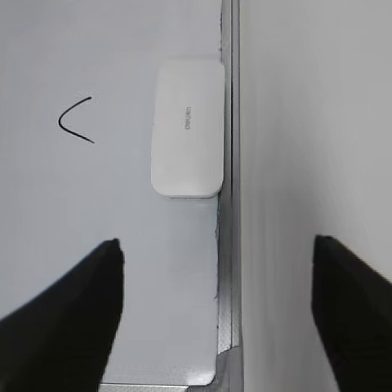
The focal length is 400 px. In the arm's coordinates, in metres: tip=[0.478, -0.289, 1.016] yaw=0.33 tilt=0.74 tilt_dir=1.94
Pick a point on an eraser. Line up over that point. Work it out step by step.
Eraser: at (189, 131)
Going straight down, the gripper lands at: (221, 291)
Error right in the picture ≈ -0.026 m
Error up in the picture ≈ 0.136 m
Picture right, in the arm's axes = (cos(yaw), sin(yaw)) = (cos(0.33), sin(0.33)) = (0.946, 0.324)
Picture up, in the arm's axes = (-sin(yaw), cos(yaw)) = (-0.324, 0.946)
Move = error right × picture right + error up × picture up = -0.026 × (0.946, 0.324) + 0.136 × (-0.324, 0.946) = (-0.069, 0.120) m
Target = tip + move = (0.478, -0.289) + (-0.069, 0.120) = (0.409, -0.169) m
Length of the move = √((-0.069)² + 0.120²) = 0.138 m
Already lined up (within 0.02 m)? 0.138 ≥ 0.02, so no
